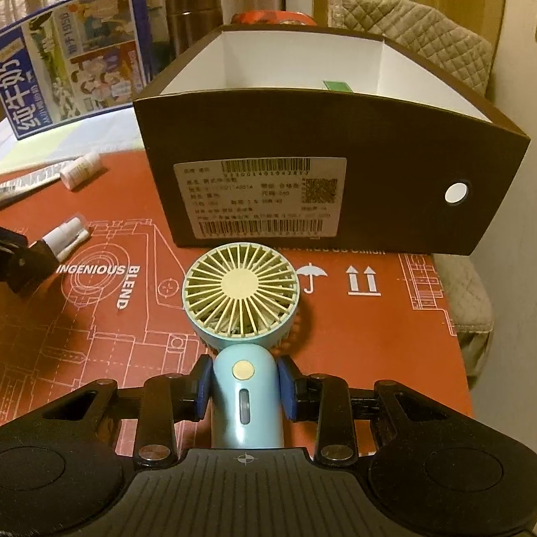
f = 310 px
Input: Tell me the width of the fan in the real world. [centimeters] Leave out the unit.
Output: 5.4
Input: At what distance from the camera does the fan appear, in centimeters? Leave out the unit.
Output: 14.6
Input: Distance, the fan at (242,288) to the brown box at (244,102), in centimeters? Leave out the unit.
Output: 9.3
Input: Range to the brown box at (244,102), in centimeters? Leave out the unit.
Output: 13.6
